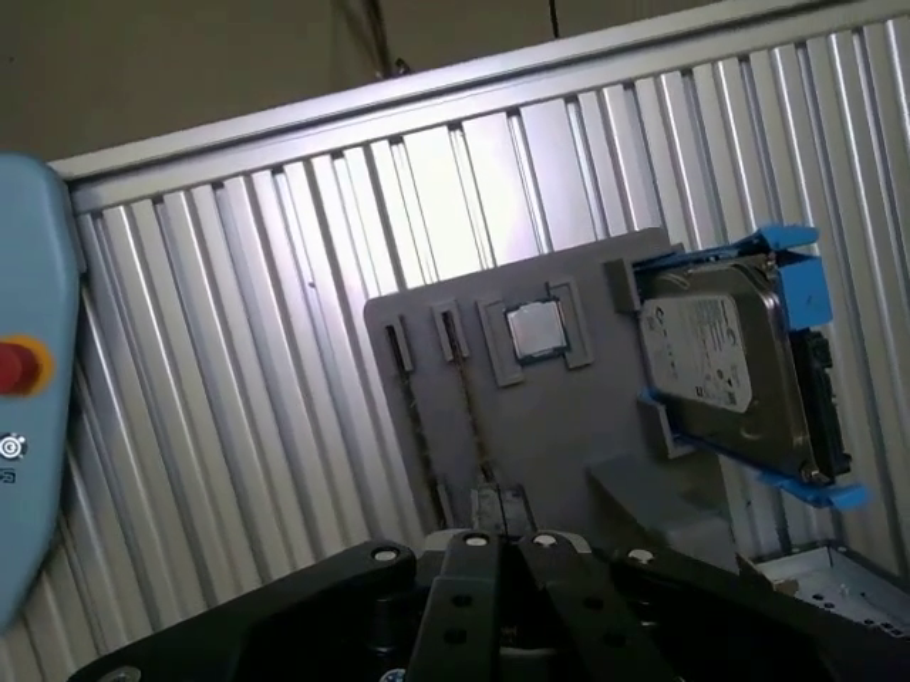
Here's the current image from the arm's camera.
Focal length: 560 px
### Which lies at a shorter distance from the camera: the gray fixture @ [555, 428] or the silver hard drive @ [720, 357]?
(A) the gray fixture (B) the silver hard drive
B

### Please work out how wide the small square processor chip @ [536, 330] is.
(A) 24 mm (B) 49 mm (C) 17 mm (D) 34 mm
D

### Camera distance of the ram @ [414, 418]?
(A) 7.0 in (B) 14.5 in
B

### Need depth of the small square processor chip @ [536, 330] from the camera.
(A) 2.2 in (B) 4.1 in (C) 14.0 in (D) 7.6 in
C

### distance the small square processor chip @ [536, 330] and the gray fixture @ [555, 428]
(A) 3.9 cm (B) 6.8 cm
B

